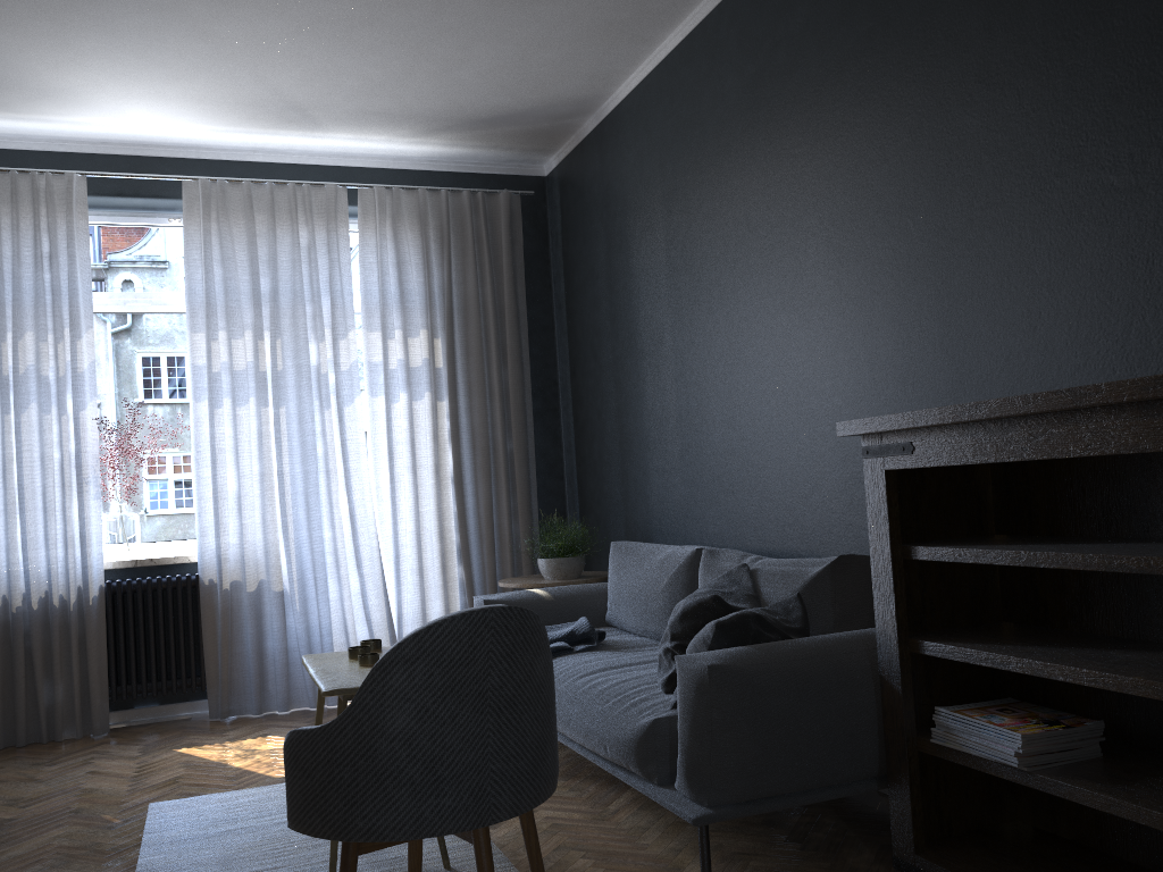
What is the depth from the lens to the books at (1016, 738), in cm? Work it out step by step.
Opposite edges: (935, 734), (1102, 734)
Real size across the line of sight ≈ 38.7 cm
Size in the image = 1102 - 935 = 167 px
Focal length ≈ 1010 px
Distance from the camera = focal length * real size / size in the image = 1010 * 38.7 / 167 = 234.1 cm
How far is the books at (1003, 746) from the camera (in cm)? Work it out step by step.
Opposite edges: (932, 729), (1101, 741)
Real size across the line of sight ≈ 39.3 cm
Size in the image = sqrt((1101 - 932)^2 + (741 - 729)^2) = 169 px
Distance from the camera = focal length * real size / size in the image = 1010 * 39.3 / 169 = 234.9 cm
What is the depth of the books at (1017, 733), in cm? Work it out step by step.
Opposite edges: (935, 726), (1103, 729)
Real size across the line of sight ≈ 39.0 cm
Size in the image = sqrt((1103 - 935)^2 + (729 - 726)^2) = 168 px
Distance from the camera = focal length * real size / size in the image = 1010 * 39.0 / 168 = 234.5 cm
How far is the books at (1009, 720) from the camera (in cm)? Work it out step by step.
Opposite edges: (935, 709), (1103, 728)
Real size across the line of sight ≈ 39.2 cm
Size in the image = sqrt((1103 - 935)^2 + (728 - 709)^2) = 169 px
Distance from the camera = focal length * real size / size in the image = 1010 * 39.2 / 169 = 234.3 cm
